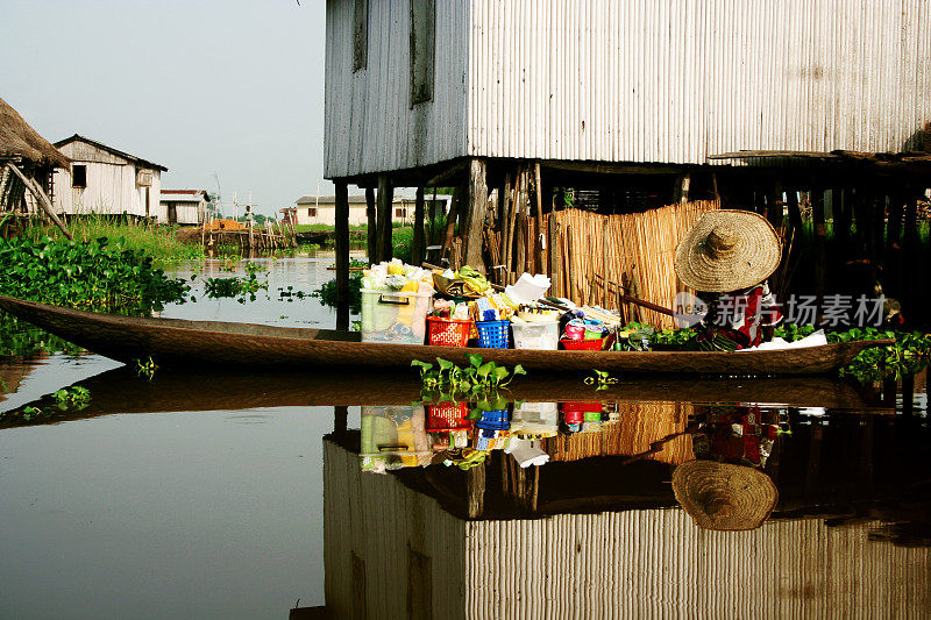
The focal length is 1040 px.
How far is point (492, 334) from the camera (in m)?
10.648
